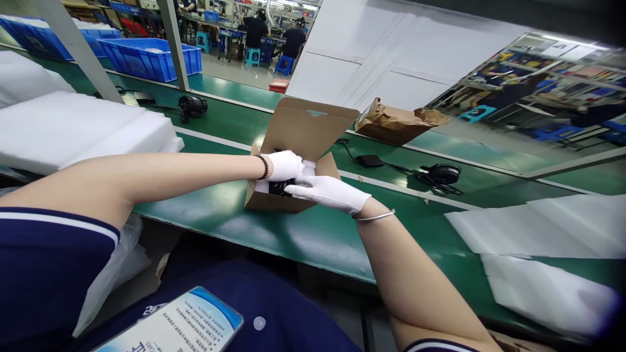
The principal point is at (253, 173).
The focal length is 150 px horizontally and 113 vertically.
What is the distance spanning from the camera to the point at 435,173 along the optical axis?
2.113ft

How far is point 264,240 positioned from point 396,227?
0.288 meters

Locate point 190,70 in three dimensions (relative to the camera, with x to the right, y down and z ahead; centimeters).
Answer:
(-41.7, -91.0, 101.1)

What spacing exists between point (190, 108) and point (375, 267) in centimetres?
84.3

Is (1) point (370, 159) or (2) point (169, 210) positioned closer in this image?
(2) point (169, 210)

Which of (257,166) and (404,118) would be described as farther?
(404,118)

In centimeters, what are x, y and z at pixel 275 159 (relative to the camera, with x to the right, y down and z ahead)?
(4.2, -3.4, 28.1)

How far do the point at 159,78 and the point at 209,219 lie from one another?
3.522 ft

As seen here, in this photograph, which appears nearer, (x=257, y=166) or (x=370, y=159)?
(x=257, y=166)

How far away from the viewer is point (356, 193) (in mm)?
228

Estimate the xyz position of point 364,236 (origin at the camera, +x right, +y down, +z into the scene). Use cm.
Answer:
(17.4, 13.1, 23.6)

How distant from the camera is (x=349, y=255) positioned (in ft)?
1.271

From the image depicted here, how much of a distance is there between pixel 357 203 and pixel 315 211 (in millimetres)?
226

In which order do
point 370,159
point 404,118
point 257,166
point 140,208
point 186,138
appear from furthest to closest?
point 404,118 > point 370,159 > point 186,138 > point 140,208 > point 257,166

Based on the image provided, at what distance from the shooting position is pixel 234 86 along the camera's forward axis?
4.425 meters

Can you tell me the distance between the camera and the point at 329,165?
1.161ft

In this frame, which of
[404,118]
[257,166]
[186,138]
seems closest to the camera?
[257,166]

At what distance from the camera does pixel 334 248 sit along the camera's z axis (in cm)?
40.0

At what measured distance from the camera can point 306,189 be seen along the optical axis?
0.855 feet

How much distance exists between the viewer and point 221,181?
215 millimetres

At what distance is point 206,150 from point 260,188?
13.78 inches

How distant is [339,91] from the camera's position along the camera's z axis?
1.518 metres

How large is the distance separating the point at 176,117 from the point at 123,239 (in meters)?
0.696
